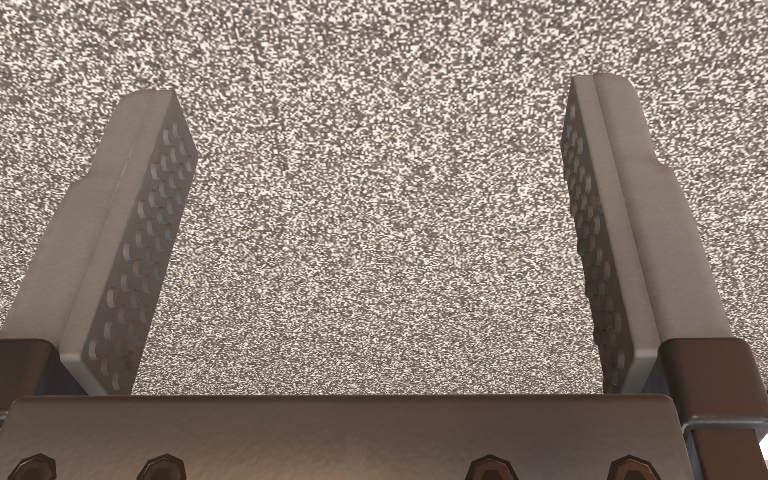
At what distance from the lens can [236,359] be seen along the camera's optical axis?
2338mm

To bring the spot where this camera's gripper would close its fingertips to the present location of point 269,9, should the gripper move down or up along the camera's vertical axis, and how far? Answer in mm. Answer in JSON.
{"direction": "up", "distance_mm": 412}

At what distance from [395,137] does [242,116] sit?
1.108 feet

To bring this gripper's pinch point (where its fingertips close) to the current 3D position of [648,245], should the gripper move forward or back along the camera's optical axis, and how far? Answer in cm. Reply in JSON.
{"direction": "back", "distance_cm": 3.5}

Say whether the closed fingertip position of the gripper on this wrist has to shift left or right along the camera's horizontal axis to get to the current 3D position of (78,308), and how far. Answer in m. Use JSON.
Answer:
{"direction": "left", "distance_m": 0.039}

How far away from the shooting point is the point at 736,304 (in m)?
2.009

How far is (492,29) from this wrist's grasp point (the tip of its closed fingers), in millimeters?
1285

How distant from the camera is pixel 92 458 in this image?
0.227 feet

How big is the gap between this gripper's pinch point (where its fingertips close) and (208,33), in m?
1.337

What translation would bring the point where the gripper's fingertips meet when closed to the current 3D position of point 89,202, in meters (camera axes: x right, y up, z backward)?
(-0.043, -0.017, 0.022)

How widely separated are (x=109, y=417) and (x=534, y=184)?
1639mm

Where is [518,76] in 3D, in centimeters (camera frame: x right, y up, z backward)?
(27.3, 33.2, -142.0)

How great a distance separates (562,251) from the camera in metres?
1.848

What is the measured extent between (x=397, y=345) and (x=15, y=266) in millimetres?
1144

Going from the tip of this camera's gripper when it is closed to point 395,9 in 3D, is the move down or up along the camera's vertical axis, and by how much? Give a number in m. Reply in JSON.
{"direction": "up", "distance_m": 0.409}

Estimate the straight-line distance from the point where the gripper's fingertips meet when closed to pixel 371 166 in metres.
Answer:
1.508

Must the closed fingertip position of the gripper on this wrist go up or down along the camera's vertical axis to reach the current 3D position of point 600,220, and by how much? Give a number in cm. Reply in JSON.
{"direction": "down", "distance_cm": 2.0}

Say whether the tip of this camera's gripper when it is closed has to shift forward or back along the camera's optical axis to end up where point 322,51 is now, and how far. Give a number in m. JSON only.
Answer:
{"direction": "forward", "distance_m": 1.260}

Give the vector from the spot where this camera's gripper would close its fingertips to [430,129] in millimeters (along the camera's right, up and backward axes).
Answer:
(104, 220, -1408)

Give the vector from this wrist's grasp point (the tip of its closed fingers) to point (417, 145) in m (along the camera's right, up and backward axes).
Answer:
(0.077, 0.190, -1.445)
